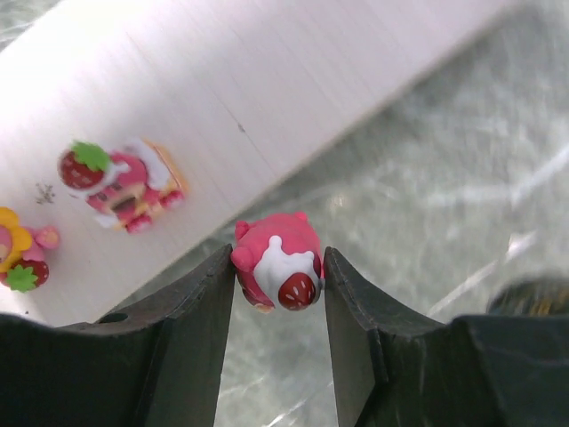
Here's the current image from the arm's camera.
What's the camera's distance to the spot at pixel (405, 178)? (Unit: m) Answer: 0.277
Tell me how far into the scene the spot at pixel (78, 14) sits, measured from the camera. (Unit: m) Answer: 0.247
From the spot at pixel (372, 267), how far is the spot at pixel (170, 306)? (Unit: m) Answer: 0.216
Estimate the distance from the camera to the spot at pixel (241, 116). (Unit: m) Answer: 0.229
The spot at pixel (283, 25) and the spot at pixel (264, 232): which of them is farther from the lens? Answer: spot at pixel (283, 25)
